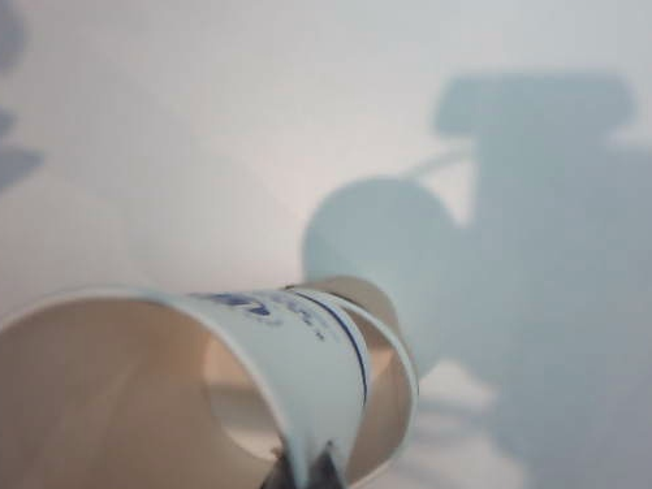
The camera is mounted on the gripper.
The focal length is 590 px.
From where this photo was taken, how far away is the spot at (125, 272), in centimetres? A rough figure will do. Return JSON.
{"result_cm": 32}
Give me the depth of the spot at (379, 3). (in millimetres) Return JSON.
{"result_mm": 287}
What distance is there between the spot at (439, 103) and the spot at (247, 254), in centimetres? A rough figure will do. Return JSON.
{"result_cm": 12}
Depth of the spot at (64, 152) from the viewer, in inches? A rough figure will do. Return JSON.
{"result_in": 13}
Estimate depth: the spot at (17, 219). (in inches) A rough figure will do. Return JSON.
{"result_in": 13}
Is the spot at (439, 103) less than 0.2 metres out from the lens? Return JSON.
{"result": false}
